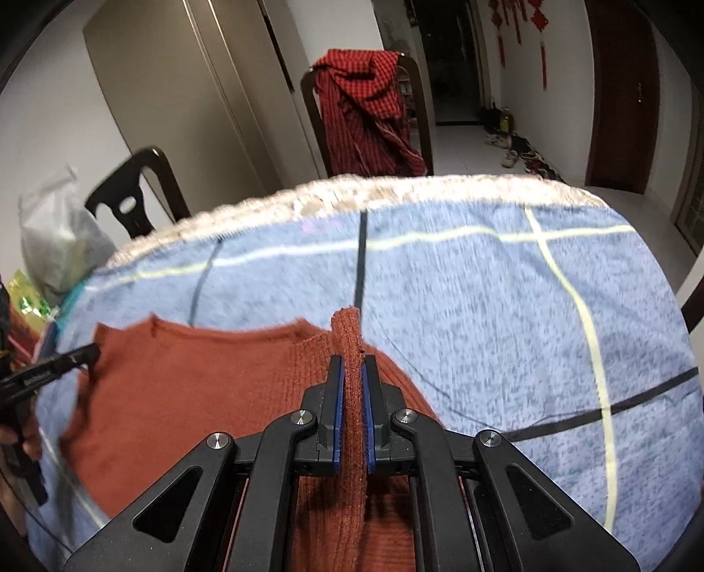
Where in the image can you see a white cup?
I don't see the white cup anywhere in the frame.
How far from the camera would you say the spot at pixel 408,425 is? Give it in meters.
Approximately 0.075 m.
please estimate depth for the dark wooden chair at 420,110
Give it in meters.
It's roughly 0.725 m from the lens.
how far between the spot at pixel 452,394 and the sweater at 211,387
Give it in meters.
My estimate is 0.161 m.
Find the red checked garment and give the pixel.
365,88
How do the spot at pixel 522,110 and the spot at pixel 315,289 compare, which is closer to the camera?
The spot at pixel 315,289 is closer.
